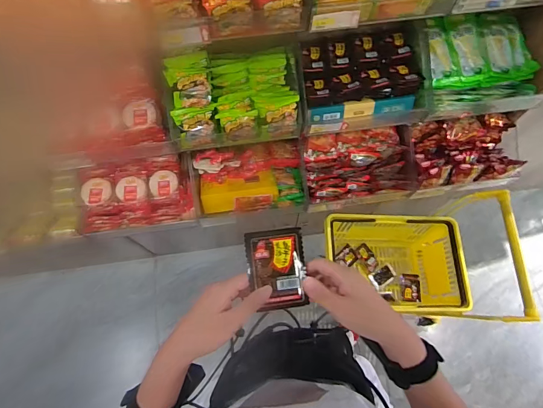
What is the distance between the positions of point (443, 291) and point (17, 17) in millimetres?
1285

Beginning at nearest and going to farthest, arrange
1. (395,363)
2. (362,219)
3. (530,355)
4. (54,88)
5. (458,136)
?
(395,363), (54,88), (458,136), (362,219), (530,355)

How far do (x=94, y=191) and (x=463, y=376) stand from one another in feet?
4.62

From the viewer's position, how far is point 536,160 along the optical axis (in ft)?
4.35

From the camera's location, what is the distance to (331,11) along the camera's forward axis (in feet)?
2.30

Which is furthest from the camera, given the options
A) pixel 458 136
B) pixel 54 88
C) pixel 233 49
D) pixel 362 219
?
pixel 362 219

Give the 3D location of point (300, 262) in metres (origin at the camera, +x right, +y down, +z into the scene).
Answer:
(0.034, 0.071, 0.435)

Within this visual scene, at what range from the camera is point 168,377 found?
1.317 ft

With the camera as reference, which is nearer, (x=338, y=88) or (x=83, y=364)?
(x=338, y=88)

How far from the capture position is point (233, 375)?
54.4cm

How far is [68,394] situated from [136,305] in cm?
40.4

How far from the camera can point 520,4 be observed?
2.501 feet

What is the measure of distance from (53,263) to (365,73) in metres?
1.59

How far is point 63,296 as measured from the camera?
1.57 m

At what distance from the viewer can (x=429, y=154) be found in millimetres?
1023

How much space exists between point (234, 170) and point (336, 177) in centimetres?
28.6

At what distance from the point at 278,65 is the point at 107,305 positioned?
1.25 metres

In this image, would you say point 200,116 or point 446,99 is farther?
point 446,99

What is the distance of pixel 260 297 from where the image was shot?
421 mm

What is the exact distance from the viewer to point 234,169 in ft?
3.39

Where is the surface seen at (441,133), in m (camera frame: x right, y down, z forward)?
(0.474, -0.195, 1.008)

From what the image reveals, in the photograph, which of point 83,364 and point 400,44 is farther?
point 83,364

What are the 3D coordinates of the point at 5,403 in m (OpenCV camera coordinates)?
(-1.038, 0.777, 1.412)
